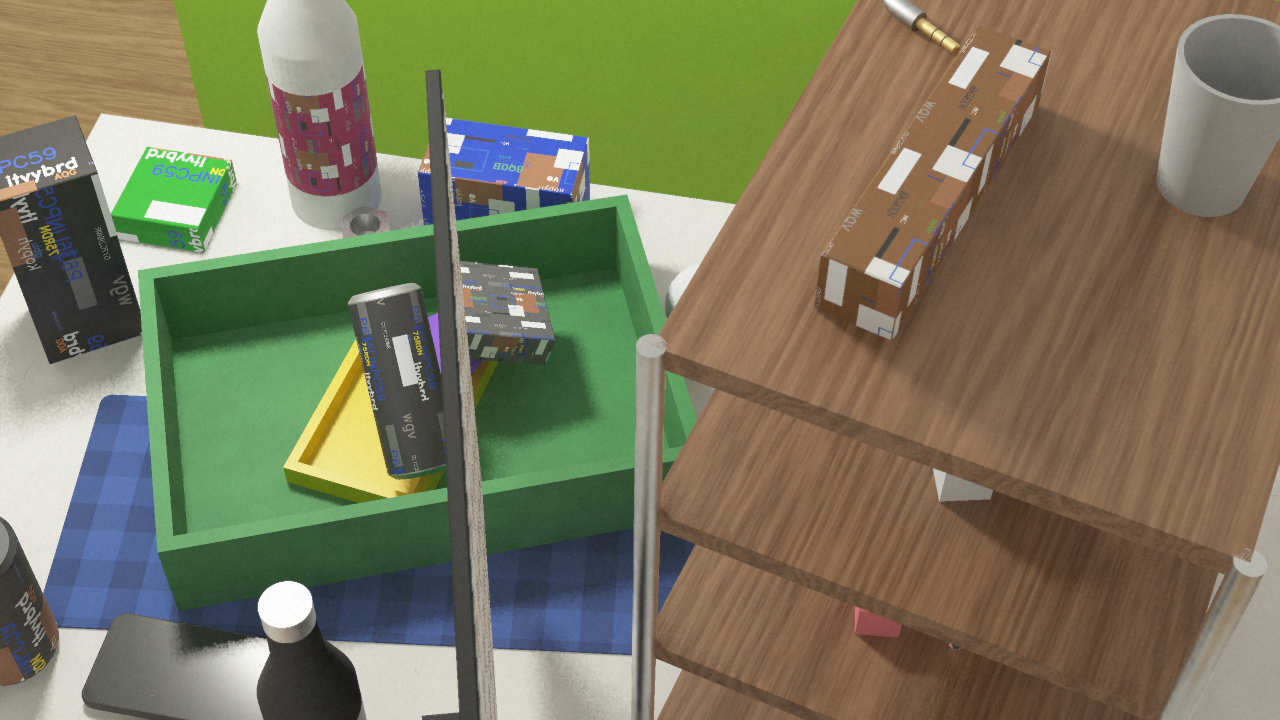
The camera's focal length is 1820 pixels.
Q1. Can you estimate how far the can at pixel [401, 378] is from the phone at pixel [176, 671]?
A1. About 0.25 meters apart.

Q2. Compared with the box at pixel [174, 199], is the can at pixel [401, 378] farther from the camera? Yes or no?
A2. no

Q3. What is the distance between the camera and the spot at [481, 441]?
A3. Somewhere near 1.37 meters.

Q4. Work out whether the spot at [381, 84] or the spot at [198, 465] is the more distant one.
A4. Probably the spot at [381, 84].

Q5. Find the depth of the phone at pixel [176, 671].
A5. The depth is 1.24 meters.

